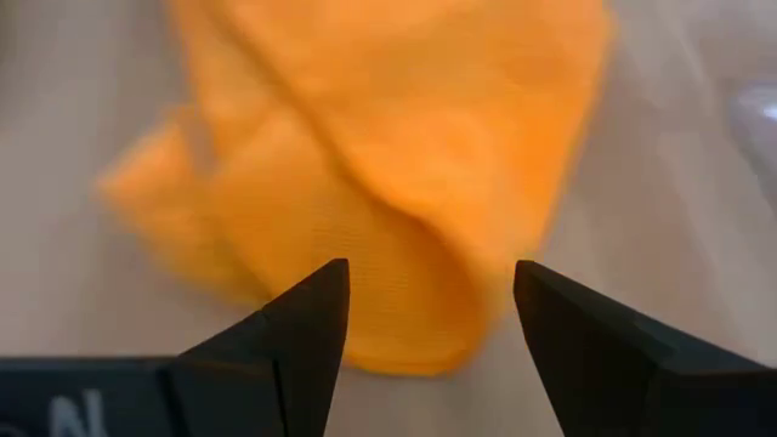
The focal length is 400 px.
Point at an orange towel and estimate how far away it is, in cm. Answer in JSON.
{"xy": [368, 146], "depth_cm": 15.1}
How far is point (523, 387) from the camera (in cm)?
13.6
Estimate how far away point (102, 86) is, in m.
0.16
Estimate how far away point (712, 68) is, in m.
0.21
